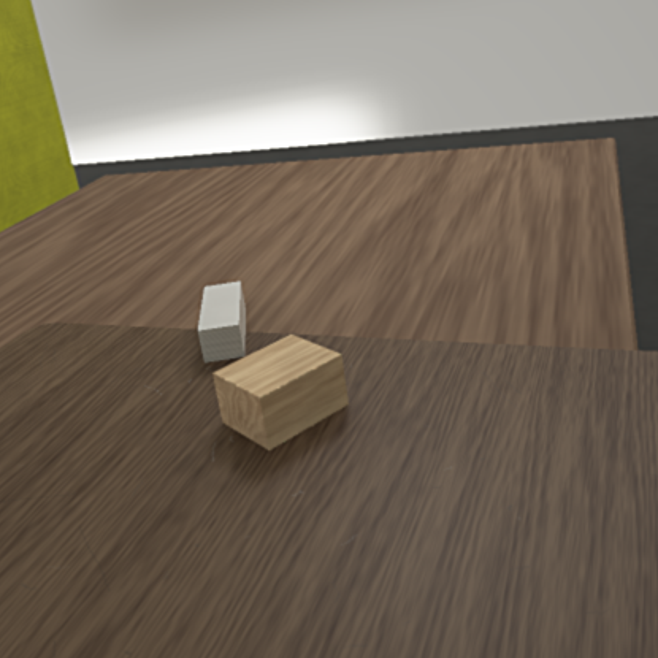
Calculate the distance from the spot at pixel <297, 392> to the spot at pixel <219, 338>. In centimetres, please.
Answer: 9.1
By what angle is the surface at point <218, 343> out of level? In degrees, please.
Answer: 90
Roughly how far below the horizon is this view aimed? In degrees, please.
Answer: 25
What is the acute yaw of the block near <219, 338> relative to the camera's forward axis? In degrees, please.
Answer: 2
